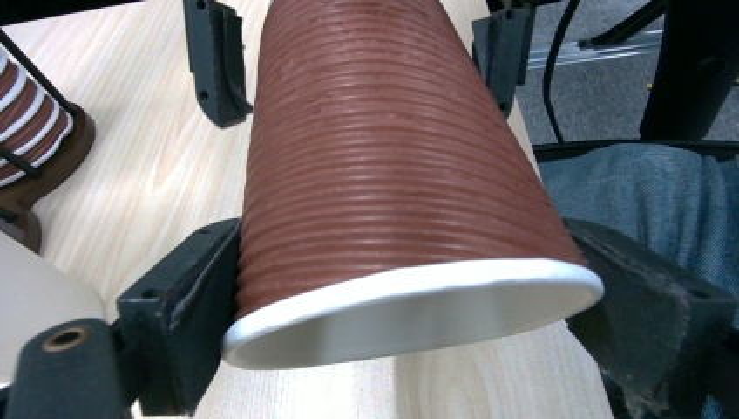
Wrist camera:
* **the cup located at (384, 175) depth (from camera) (cm):** 6.5
* **distance from camera to the point at (176, 259) (cm):** 7.3
* **the point at (664, 51) vs the point at (595, 23) nearer:** point at (664, 51)
* **depth reading for the point at (565, 72) (cm):** 120.6
* **real distance the cup located at (384, 175) to the point at (565, 72) (cm):** 137.2
* **camera-to-point at (150, 175) distance (cm):** 27.5
* **camera depth of the point at (497, 376) (cm):** 17.0
